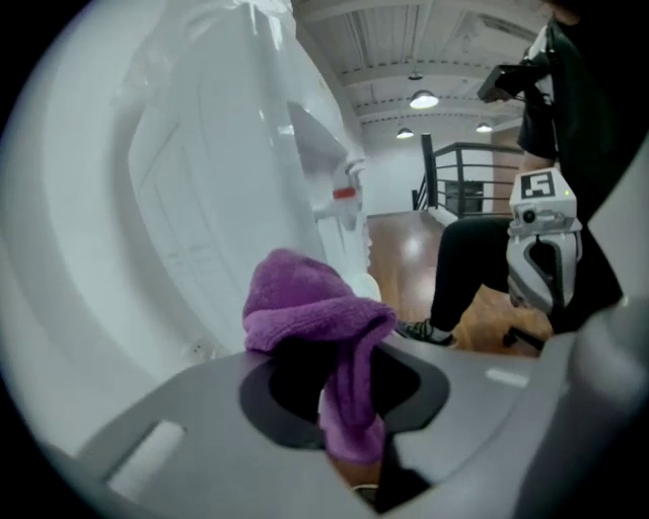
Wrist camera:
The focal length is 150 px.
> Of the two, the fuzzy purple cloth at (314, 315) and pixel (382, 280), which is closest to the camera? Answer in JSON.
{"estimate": "fuzzy purple cloth at (314, 315)"}
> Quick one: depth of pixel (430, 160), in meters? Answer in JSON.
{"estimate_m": 1.787}
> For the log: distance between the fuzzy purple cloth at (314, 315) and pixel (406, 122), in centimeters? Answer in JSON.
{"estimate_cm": 526.6}
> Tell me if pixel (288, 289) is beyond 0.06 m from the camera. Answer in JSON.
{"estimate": true}
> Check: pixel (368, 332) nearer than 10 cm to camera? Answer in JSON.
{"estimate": true}
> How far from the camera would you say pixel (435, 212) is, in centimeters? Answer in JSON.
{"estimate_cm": 200.0}
